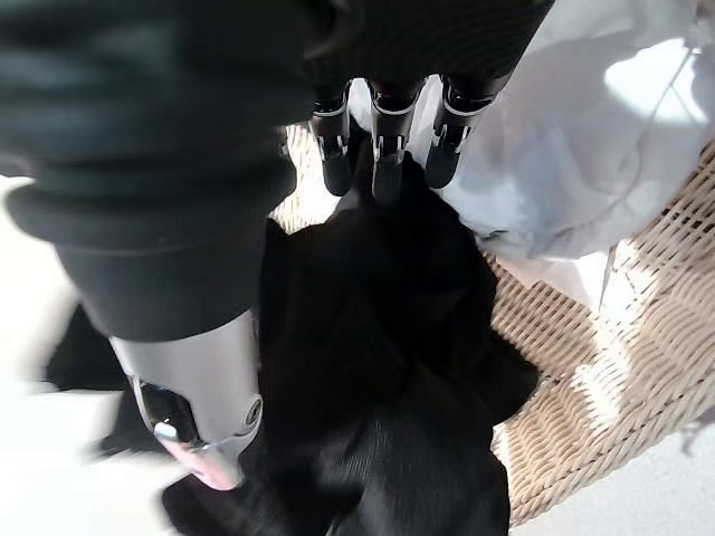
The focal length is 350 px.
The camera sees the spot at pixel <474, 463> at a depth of 13.4 centimetres.
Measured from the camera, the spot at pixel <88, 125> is 4.4 centimetres away.
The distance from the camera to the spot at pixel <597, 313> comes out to 26.2 centimetres.
